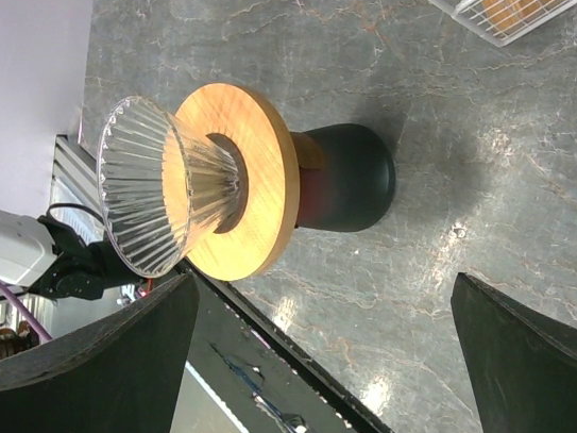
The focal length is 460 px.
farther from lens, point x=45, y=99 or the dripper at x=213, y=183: point x=45, y=99
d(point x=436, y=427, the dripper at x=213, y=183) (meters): 0.268
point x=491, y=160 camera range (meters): 0.307
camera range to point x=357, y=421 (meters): 0.416
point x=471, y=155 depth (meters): 0.318
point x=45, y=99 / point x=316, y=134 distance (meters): 0.606
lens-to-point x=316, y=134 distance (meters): 0.339
